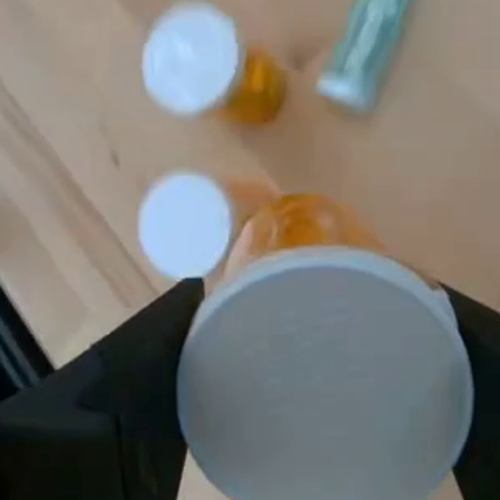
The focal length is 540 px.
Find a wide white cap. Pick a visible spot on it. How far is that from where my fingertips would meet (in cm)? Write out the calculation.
Where the fingertips would meet: at (320, 300), depth ≈ 10.9 cm
Wide white cap: at (192, 50), depth ≈ 22.2 cm
Ahead = object depth − fingertip depth = 22.2 − 10.9 = 11.3 cm
Right of the fingertips ≈ -4.1 cm
Down from the fingertips ≈ -8.4 cm
Straight-line distance = √(ahead² + right² + down²) = √(11.3² + (-4.1)² + (-8.4)²) = 14.7 cm
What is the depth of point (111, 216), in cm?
31.9
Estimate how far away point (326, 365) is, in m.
0.080
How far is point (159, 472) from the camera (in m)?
0.070
